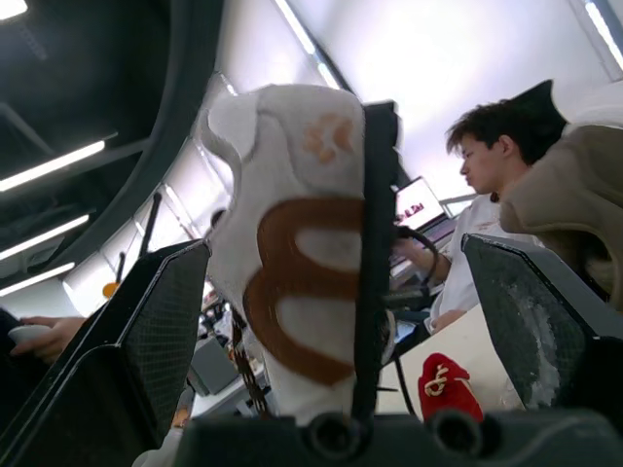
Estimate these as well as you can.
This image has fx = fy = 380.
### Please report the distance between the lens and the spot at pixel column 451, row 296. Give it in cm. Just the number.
108.7

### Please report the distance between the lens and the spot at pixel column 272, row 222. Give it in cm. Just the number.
12.6

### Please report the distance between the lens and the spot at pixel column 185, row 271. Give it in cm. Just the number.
8.8

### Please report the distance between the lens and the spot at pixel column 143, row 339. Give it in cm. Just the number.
6.7

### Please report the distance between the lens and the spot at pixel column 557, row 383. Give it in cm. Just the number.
6.7

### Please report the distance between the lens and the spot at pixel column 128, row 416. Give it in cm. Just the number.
6.7

